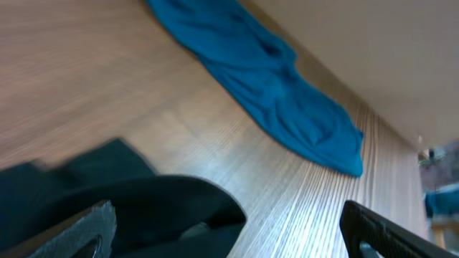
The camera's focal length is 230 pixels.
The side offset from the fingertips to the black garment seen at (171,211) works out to 5.2 cm left.
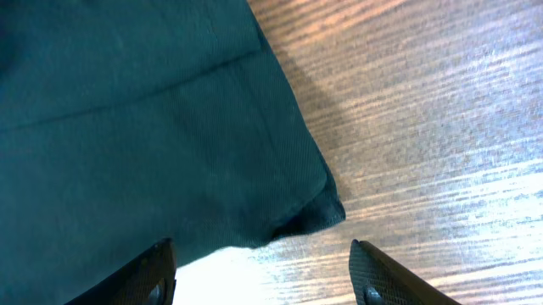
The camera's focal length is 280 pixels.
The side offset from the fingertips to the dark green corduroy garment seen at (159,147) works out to 5.6 cm left.
